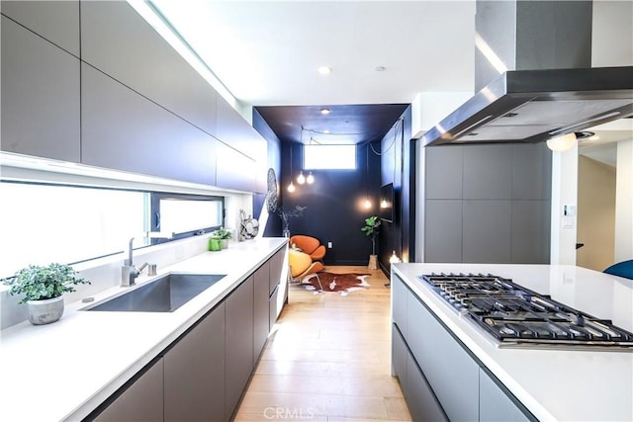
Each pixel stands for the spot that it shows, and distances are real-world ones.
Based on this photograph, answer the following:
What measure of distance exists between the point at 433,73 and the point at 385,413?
308 centimetres

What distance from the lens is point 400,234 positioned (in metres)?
4.66

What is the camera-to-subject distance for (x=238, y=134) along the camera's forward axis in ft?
9.57

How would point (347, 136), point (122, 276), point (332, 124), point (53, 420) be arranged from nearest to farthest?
point (53, 420) < point (122, 276) < point (332, 124) < point (347, 136)

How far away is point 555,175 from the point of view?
3.71 m

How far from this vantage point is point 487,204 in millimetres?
3811

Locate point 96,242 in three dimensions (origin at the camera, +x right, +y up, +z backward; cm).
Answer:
(-133, -19, -171)

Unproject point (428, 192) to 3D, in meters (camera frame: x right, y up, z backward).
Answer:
(1.53, 0.26, -3.87)

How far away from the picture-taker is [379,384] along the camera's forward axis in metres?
2.23

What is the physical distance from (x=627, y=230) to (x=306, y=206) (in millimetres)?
5616

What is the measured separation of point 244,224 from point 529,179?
153 inches

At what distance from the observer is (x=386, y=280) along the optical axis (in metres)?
5.43

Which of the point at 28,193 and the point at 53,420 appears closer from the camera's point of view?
the point at 53,420

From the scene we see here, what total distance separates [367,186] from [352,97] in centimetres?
345

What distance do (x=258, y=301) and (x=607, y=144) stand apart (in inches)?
240

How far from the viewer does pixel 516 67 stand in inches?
49.3

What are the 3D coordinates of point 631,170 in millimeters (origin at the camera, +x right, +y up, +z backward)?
(4819, 620, -4332)

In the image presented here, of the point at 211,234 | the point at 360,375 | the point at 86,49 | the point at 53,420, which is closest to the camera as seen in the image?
the point at 53,420

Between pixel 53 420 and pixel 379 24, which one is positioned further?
pixel 379 24

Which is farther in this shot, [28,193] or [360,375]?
[360,375]

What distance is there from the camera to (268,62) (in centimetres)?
269

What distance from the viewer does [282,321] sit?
343 centimetres

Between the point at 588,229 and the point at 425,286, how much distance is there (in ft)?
20.6
